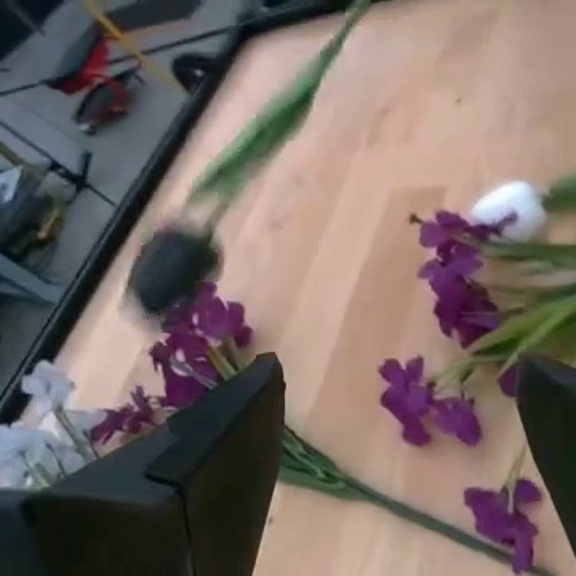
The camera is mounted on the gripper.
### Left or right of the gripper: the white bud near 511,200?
Right.

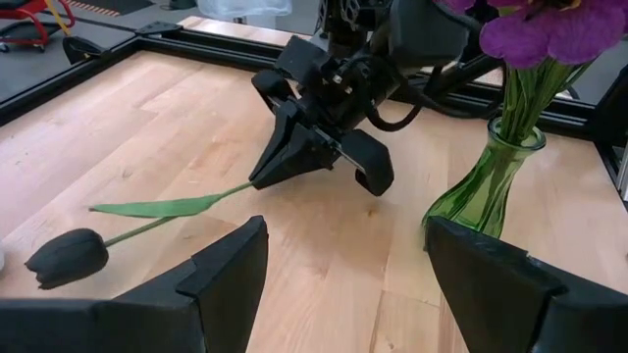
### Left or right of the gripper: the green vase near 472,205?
Right.

